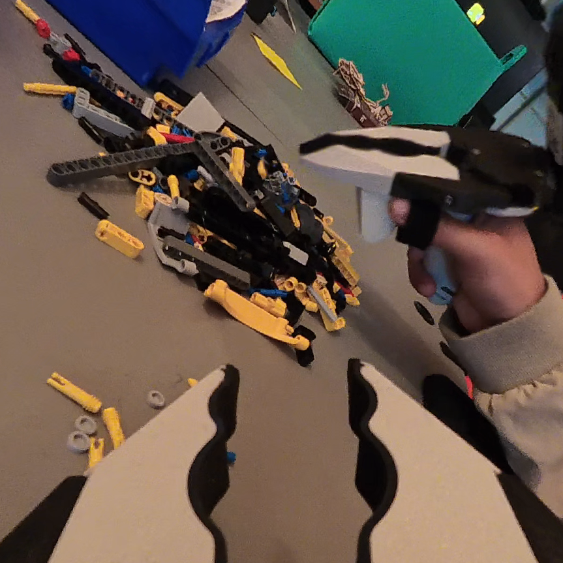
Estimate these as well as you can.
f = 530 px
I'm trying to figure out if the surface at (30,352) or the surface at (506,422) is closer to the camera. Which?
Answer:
The surface at (30,352).
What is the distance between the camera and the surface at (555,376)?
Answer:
~367 millimetres.
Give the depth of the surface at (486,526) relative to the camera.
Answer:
~74 millimetres.
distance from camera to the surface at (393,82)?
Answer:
~1359 millimetres.
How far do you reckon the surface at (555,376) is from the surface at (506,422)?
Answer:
~48 millimetres.
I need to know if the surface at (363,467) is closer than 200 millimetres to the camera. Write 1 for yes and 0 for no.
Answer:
1
